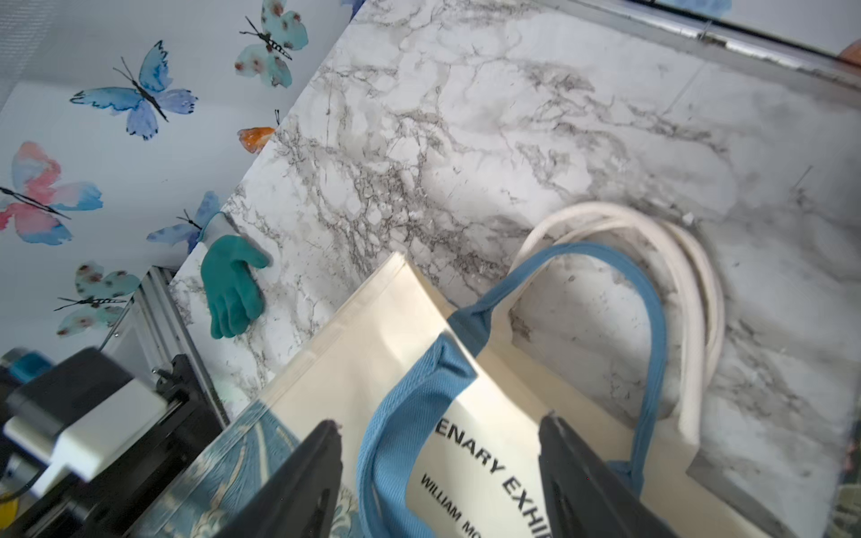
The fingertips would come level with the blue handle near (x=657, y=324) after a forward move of 0.163 metres.
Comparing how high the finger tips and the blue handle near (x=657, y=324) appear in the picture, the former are lower.
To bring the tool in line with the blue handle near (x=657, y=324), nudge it right.
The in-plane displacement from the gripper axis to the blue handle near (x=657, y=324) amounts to 0.203 metres to the right and 0.078 metres down.
